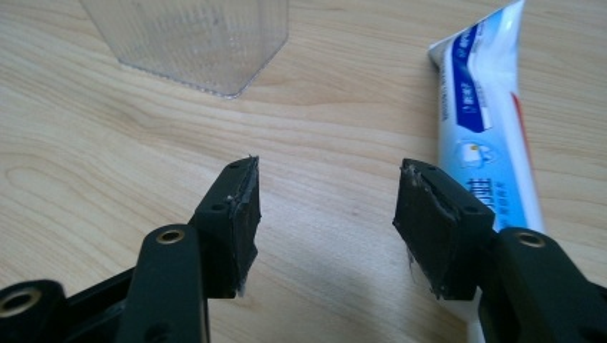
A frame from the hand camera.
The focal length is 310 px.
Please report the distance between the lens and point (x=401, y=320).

12.2 centimetres

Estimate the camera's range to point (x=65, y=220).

14.8 centimetres

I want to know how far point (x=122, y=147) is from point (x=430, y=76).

19.4 centimetres

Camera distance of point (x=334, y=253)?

13.8 centimetres

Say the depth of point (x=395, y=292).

12.8 centimetres

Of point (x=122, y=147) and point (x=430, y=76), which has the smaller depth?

Point (x=122, y=147)

